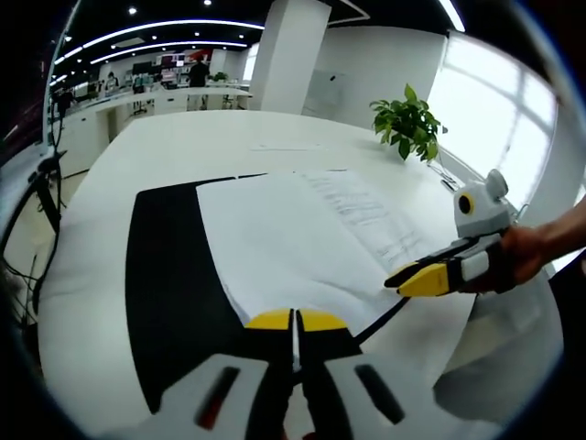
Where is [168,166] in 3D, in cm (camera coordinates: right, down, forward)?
(-26.1, -11.0, 32.3)

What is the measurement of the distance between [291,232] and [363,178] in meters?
0.319

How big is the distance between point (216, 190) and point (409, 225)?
361mm

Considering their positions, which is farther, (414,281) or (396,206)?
(396,206)

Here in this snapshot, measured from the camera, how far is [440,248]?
0.320 meters

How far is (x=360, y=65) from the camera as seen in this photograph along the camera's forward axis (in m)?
2.208

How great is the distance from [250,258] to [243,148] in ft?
1.119

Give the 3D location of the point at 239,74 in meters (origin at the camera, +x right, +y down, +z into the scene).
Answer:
(-2.015, -5.230, 5.292)

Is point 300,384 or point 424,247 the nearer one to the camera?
point 300,384

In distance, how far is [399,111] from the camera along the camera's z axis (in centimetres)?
71.4

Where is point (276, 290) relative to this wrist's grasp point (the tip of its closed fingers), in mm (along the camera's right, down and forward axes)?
(-22, 12, 69)

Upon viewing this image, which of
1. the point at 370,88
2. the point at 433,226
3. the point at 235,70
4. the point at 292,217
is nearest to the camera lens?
the point at 292,217

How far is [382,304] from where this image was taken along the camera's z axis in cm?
18.9

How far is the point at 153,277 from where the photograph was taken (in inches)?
6.14

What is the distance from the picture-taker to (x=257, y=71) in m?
2.260

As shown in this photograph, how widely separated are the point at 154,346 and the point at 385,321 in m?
0.237

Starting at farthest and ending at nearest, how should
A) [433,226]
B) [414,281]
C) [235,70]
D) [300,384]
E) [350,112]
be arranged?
1. [235,70]
2. [350,112]
3. [433,226]
4. [414,281]
5. [300,384]

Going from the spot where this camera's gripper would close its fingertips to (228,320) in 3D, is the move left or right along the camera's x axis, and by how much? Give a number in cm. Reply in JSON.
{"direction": "left", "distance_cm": 6.4}

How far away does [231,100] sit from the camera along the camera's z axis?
13.446ft

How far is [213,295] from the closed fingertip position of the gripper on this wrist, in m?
0.097

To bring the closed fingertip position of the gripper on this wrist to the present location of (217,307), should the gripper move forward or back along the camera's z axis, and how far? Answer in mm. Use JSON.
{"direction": "forward", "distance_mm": 41}

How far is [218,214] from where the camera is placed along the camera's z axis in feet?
0.820

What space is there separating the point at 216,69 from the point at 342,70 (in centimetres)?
527.4

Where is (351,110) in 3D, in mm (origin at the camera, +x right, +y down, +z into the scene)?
(888, -1743, 2630)

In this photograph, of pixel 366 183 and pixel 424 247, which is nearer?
pixel 424 247

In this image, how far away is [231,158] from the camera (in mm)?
398

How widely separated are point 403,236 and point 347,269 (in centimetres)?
15.2
